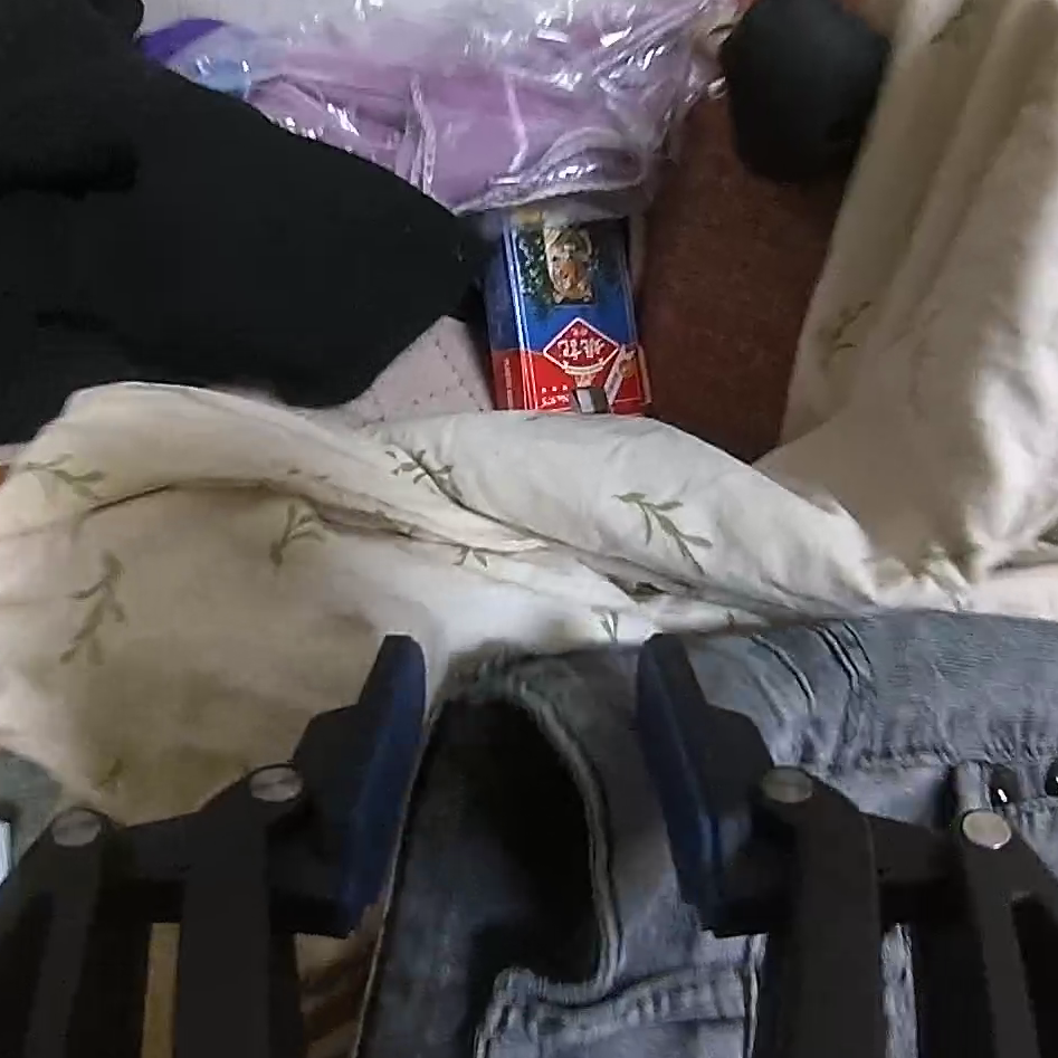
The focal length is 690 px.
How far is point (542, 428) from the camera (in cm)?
18.0
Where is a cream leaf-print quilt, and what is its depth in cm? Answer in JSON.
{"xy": [270, 558], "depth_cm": 14.2}
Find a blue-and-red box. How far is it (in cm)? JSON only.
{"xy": [566, 323], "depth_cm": 25.6}
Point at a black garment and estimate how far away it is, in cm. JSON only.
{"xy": [92, 178], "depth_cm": 17.2}
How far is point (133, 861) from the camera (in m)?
0.065
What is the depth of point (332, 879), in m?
0.066
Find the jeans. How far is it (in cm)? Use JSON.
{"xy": [1041, 781], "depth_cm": 14.9}
